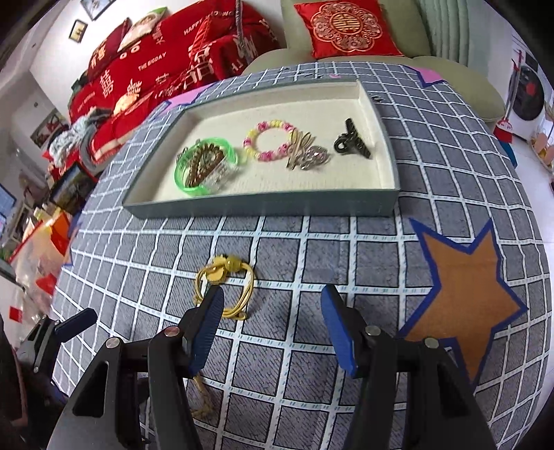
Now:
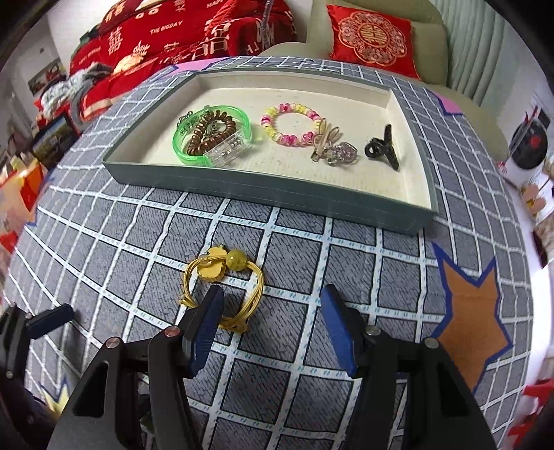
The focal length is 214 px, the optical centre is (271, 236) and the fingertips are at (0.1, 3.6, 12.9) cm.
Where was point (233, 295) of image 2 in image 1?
[234, 291]
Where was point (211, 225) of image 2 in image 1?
[213, 240]
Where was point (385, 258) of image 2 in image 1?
[360, 242]
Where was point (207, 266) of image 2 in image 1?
[212, 272]
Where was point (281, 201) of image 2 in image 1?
[266, 211]
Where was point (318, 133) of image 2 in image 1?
[291, 143]
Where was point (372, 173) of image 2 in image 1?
[344, 168]
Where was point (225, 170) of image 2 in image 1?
[218, 196]
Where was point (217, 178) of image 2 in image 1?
[214, 203]
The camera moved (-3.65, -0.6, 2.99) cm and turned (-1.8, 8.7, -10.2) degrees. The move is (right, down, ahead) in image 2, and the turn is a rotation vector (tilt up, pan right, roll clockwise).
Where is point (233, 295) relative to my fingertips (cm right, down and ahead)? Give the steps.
Match in image 1: (234, 291)
Lens distortion: small
Corrected for the turn = (234, 291) rotated by (1.8, -8.7, 10.2) degrees = (191, 275)
Shift in x = 191 - 233 = -42 px
Pixels from centre = 191 - 271 = -80 px
Depth = (focal length * move right - pixels from centre * move ahead) / shift = (214 * (-3.65) - (-80) * 2.99) / (-42) = (-781.1 - (-239.2)) / (-42) = -541.9 / (-42) = 12.9 cm
Right of the camera ~ -2.4 cm
Down from the camera ~ 3.7 cm
From the fingertips = (right, down, depth) - fingertips = (-2.4, 3.7, 12.9) - (0.1, 3.6, 12.9) = (-2.5, 0.1, 0.0) cm
If I closed now, would that point be between the fingertips? maybe
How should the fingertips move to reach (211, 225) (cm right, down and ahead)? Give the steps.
Match in image 1: (213, 240)
Lens distortion: small
Corrected for the turn = (213, 240) rotated by (1.8, -8.7, 10.2) degrees = (177, 219)
Shift in x = 177 - 211 = -34 px
Pixels from centre = 177 - 271 = -94 px
Depth = (focal length * move right - pixels from centre * move ahead) / shift = (214 * (-3.65) - (-94) * 2.99) / (-34) = (-781.1 - (-281.06)) / (-34) = -500.04 / (-34) = 14.7 cm
Right of the camera ~ -4.3 cm
Down from the camera ~ -0.8 cm
From the fingertips = (right, down, depth) - fingertips = (-4.3, -0.8, 14.7) - (0.1, 3.6, 12.9) = (-4.4, -4.4, 1.8) cm
If I closed now, would that point be between the fingertips? no
